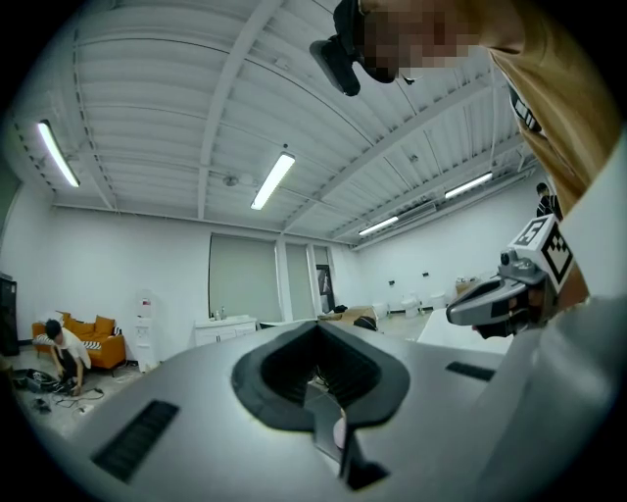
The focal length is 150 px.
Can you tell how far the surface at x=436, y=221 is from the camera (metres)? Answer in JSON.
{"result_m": 3.47}
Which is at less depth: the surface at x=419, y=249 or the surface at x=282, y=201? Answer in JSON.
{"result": "surface at x=282, y=201"}
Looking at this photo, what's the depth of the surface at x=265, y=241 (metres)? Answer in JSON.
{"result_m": 3.52}
